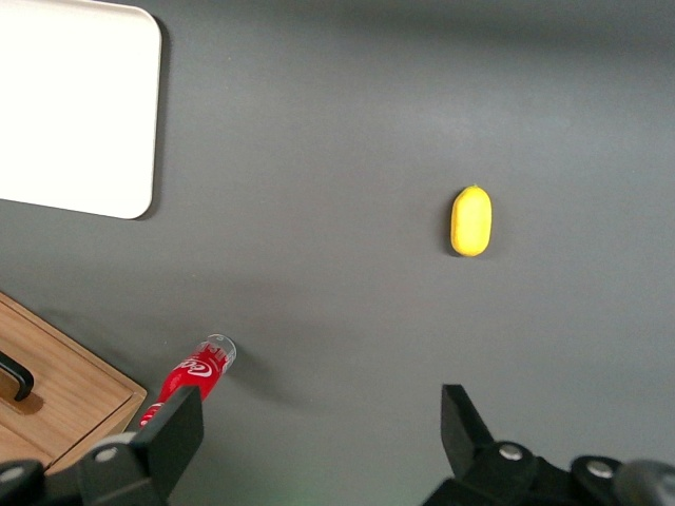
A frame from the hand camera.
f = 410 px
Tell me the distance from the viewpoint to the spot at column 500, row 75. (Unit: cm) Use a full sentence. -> The spot at column 500, row 75 is at a depth of 49.7 cm.
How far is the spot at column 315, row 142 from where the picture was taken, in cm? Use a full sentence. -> The distance between the lens and the spot at column 315, row 142 is 52.4 cm.
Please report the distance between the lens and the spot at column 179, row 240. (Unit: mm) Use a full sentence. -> The spot at column 179, row 240 has a depth from the camera of 559 mm.
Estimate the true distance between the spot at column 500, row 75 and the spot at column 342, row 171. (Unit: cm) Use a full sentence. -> The spot at column 500, row 75 and the spot at column 342, row 171 are 22.7 cm apart.
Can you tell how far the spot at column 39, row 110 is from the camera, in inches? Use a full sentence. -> In this image, the depth of the spot at column 39, row 110 is roughly 21.0 in.
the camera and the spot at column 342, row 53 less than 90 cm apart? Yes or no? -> Yes
